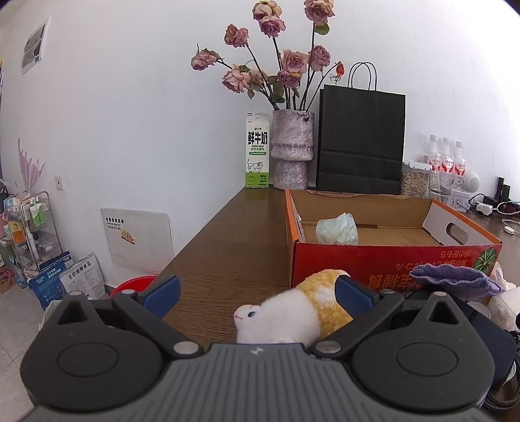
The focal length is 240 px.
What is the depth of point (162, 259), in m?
1.060
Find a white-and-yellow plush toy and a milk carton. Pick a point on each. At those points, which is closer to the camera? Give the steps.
White-and-yellow plush toy: pixel (304, 314), depth ≈ 17.6 cm
Milk carton: pixel (257, 122), depth ≈ 69.3 cm
Depths: 17.6 < 69.3
Answer: white-and-yellow plush toy
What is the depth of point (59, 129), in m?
0.950
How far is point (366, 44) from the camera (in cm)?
60.7
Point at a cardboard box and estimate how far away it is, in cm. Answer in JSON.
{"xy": [403, 233], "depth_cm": 42.9}
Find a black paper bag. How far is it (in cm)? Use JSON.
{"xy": [361, 123], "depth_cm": 62.0}
